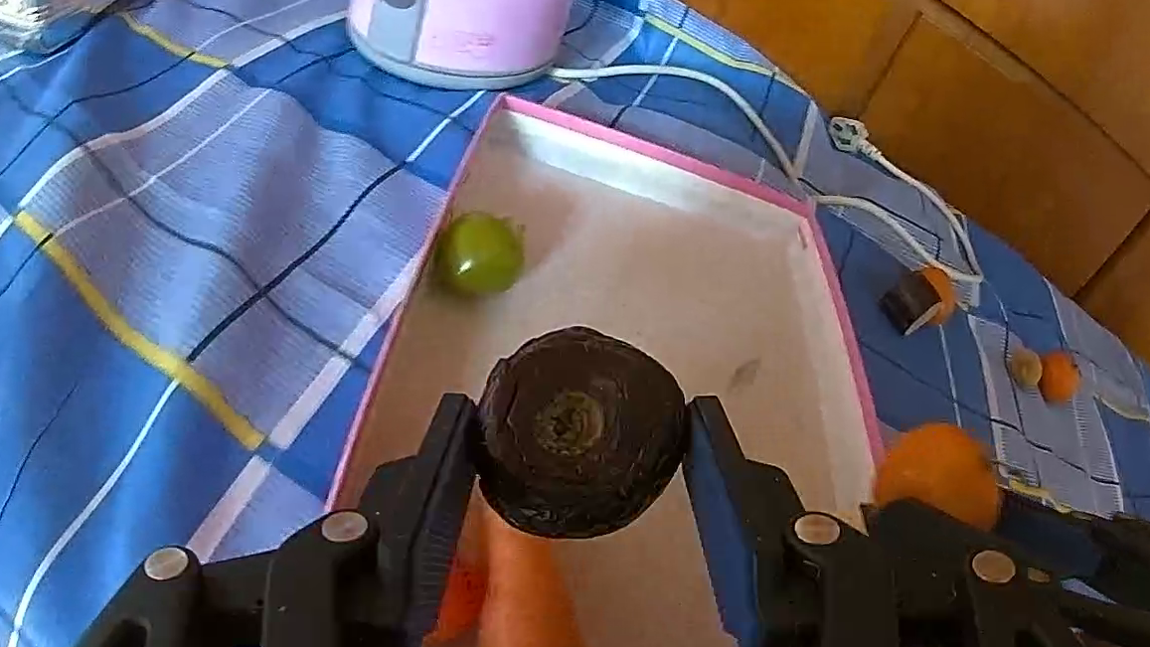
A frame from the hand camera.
Question: Find the true width of the dark wrinkled fruit near (579, 442).
Answer: Approximately 3.8 cm.

Question: how far is it the dark wrinkled fruit near (579, 442) to the green fruit near (480, 249)
Answer: Approximately 12.6 cm.

Question: At what distance from the camera does the green fruit near (480, 249) appear?
Answer: Approximately 22.2 cm.

Question: Depth estimate for the blue checked cloth near (93, 290), please.
Answer: Approximately 17.2 cm.

Question: Which is further into the scene, the orange near (938, 465) or the dark wrinkled fruit near (579, 442)?
Answer: The orange.

